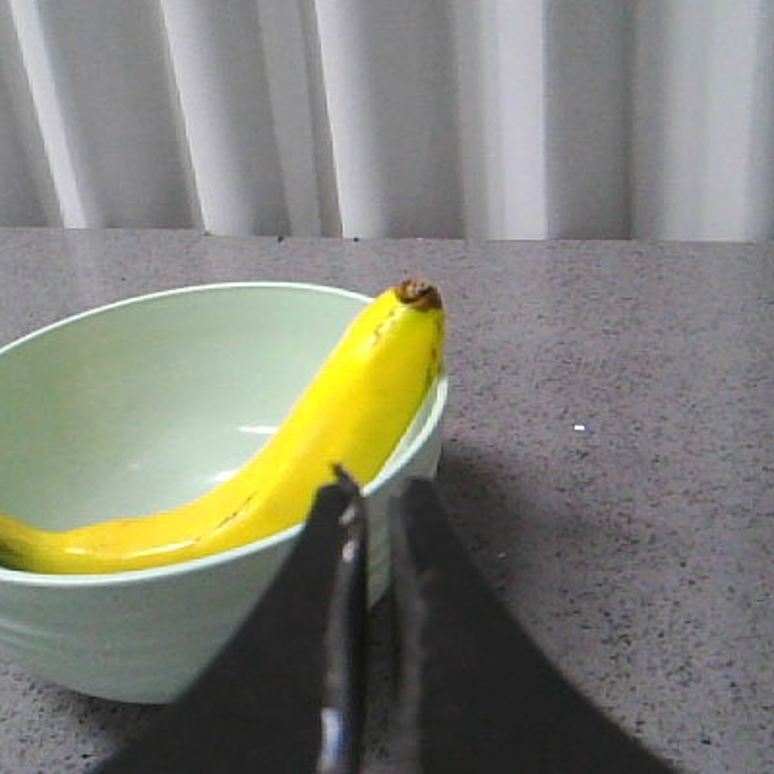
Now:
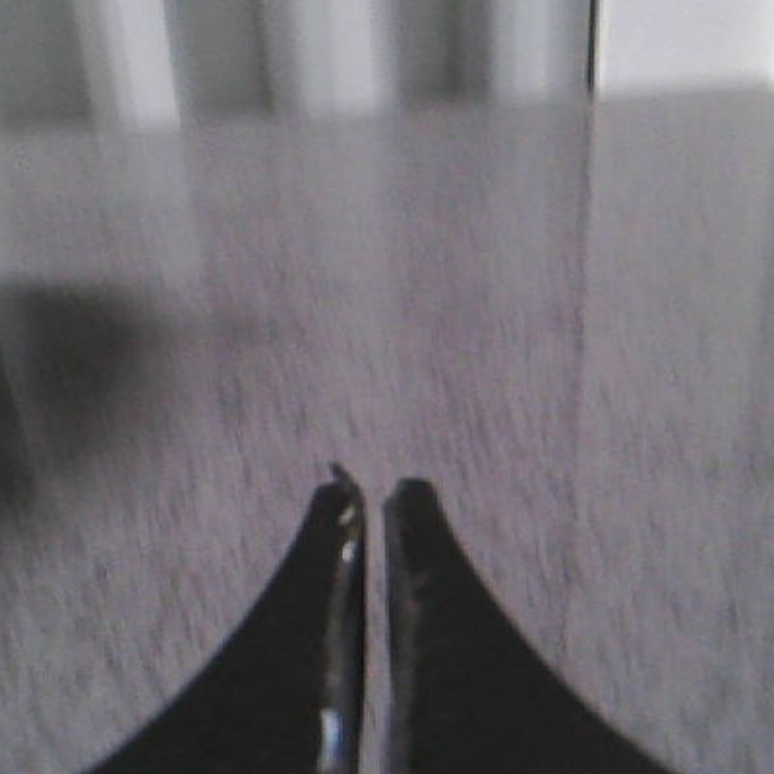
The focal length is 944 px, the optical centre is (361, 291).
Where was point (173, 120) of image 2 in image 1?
[542, 234]
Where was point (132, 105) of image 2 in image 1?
[504, 219]
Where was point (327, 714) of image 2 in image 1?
on the gripper
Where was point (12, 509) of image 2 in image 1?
hidden
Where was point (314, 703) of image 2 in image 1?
on the gripper
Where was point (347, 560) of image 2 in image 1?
on the gripper
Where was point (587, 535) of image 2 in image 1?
out of view
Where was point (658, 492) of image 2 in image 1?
out of view
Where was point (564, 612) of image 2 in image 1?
out of view
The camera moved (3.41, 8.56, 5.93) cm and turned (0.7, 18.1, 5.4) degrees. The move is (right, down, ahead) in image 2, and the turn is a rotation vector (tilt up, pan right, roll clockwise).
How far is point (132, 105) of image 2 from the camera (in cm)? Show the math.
Same point in image 1: (504, 219)
Lens distortion: small
Corrected for the turn = (504, 219) rotated by (-0.7, -18.1, -5.4) degrees = (197, 231)
Parallax in y = 231 − 105 = 126 px
Pixels from centre = 231 − 291 = -60 px
Depth = (focal length × move down − pixels from centre × move ahead) / parallax = (944 × 8.56 − (-60) × 5.93) / 126 = (8080.64 − (-355.8)) / 126 = 8436.44 / 126 = 67.0 cm
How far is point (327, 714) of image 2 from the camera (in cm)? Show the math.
Same point in image 1: it moves with the camera, so can't triangulate
Depth by eye ≈ 6.9 cm
